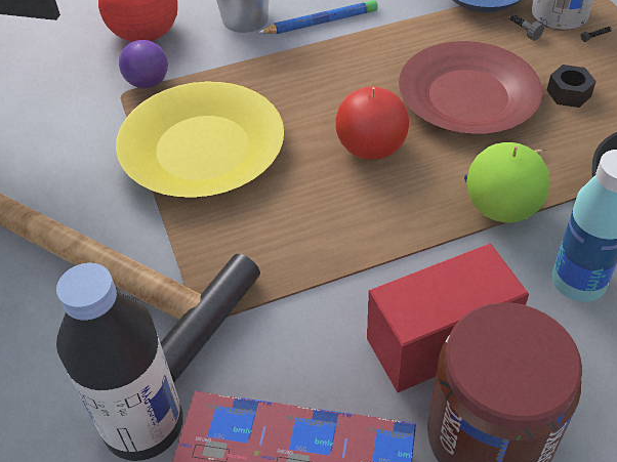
How far is it from point column 119, row 361 over to the bolt near column 531, row 29? Use m. Roughly is fine. Reply in plain English.
Somewhere around 0.58 meters.
Point column 460, row 382 or the plate near column 200, row 139, which one's closer? Reply in plain English.
Point column 460, row 382 is the nearer one.
Camera-to-bolt near column 531, row 29 range? Use m. Roughly is fine. Reply in plain English.
0.83 meters from the camera.
The jar near column 503, row 396 vs point column 442, row 336, which is nearer the lens? Reply in plain English.
The jar near column 503, row 396 is closer.
